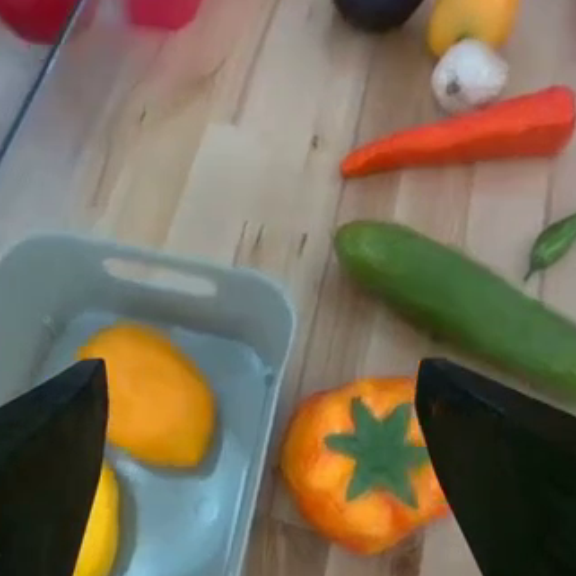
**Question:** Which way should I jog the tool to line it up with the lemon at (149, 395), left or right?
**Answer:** left

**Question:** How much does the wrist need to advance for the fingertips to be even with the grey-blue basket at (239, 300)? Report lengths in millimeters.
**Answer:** 163 mm

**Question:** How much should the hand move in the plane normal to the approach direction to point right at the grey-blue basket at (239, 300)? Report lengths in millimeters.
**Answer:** right by 4 mm, down by 45 mm

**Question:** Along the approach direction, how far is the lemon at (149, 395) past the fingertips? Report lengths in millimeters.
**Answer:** 133 mm

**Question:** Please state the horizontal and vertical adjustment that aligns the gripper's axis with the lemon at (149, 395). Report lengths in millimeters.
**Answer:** left by 37 mm, down by 79 mm

